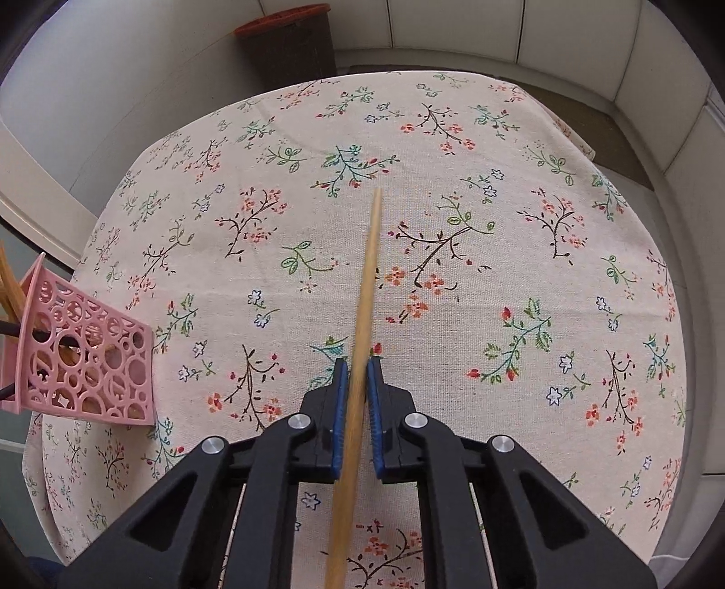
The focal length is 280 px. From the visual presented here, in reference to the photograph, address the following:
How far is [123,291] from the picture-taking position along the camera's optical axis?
0.574 feet

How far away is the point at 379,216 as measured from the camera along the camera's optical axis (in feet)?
0.508

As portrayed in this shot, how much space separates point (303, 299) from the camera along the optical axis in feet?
0.476

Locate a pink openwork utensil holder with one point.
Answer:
[90,362]

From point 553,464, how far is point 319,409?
0.117 m

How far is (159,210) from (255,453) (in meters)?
0.239

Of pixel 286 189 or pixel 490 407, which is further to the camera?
pixel 286 189

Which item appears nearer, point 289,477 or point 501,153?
point 289,477

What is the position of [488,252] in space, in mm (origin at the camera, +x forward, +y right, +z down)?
(139, 71, -27)

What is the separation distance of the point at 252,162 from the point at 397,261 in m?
0.142

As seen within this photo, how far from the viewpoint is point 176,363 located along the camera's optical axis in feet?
0.472

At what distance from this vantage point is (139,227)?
19.9 cm

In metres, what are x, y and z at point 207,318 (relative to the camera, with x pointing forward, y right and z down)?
(0.151, -0.089, 0.010)

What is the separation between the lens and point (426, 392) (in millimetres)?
119

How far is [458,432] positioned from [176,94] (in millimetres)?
738

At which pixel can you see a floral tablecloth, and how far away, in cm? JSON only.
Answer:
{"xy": [521, 253], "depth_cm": 13.6}

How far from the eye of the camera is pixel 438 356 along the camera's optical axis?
0.407 feet

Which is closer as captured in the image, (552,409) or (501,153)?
(552,409)

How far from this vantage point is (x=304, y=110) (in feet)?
0.651
